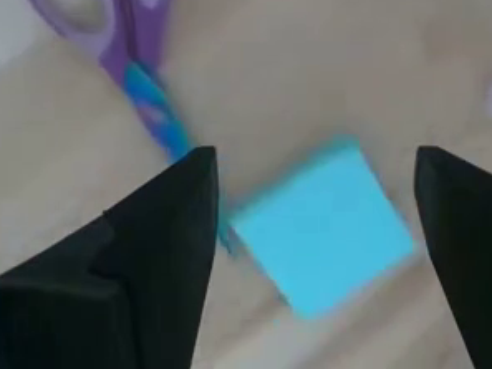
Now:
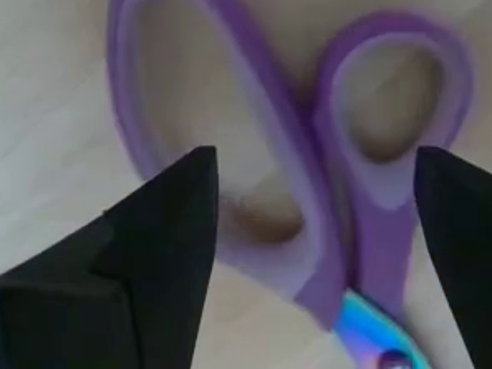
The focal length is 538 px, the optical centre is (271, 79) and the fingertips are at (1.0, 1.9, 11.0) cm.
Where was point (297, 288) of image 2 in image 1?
[98, 53]
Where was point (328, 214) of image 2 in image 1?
[118, 10]
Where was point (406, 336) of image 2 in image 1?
[166, 96]
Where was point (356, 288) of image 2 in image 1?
[135, 59]
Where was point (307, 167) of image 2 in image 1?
out of view
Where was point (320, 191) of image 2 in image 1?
out of view
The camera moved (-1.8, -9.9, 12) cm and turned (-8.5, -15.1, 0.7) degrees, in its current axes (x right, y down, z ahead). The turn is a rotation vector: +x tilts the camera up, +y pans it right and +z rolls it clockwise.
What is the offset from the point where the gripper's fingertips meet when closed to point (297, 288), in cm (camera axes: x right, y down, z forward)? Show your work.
Same point in image 1: (98, 53)
Lens distortion: small
Without the rotation = (98, 53) rotated by (8.5, 15.1, -0.7) degrees = (243, -24)
Parallax in y = -24 - 288 = -312 px
Pixels from centre = -24 - 79 = -103 px
Depth = (focal length * move down - pixels from centre * move ahead) / parallax = (538 * (-9.9) - (-103) * 12) / (-312) = (-5326.2 - (-1236)) / (-312) = -4090.2 / (-312) = 13.1 cm
Right of the camera = (x - centre x) * depth / focal length = (297 - 271) * 13.1 / 538 = 0.6 cm
Down from the camera = (y - centre y) * depth / focal length = (288 - 79) * 13.1 / 538 = 5.1 cm
Offset = (right, down, depth) - fingertips = (0.6, 5.1, 13.1) - (1.0, 1.9, 11.0) = (-0.4, 3.2, 2.1) cm
Between the fingers? no
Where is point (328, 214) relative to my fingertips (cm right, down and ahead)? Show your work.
Same point in image 1: (118, 10)
Lens distortion: small
Without the rotation = (118, 10) rotated by (8.5, 15.1, -0.7) degrees = (260, -68)
Parallax in y = -68 - 214 = -282 px
Pixels from centre = -68 - 79 = -147 px
Depth = (focal length * move down - pixels from centre * move ahead) / parallax = (538 * (-9.9) - (-147) * 12) / (-282) = (-5326.2 - (-1764)) / (-282) = -3562.2 / (-282) = 12.6 cm
Right of the camera = (x - centre x) * depth / focal length = (328 - 271) * 12.6 / 538 = 1.3 cm
Down from the camera = (y - centre y) * depth / focal length = (214 - 79) * 12.6 / 538 = 3.2 cm
Offset = (right, down, depth) - fingertips = (1.3, 3.2, 12.6) - (1.0, 1.9, 11.0) = (0.3, 1.3, 1.6) cm
Between the fingers? no
